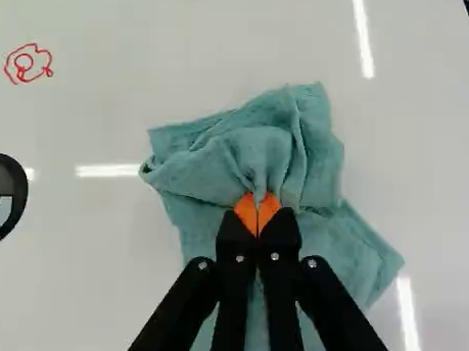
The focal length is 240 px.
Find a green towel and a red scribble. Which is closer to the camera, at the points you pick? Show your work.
Green towel: at (246, 151), depth ≈ 16.1 cm
Red scribble: at (25, 63), depth ≈ 25.3 cm
Depths: 16.1 < 25.3
Answer: green towel
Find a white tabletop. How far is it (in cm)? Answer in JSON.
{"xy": [73, 312], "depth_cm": 19.6}
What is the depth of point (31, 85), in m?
0.247
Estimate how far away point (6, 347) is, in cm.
18.9
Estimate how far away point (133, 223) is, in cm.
21.3
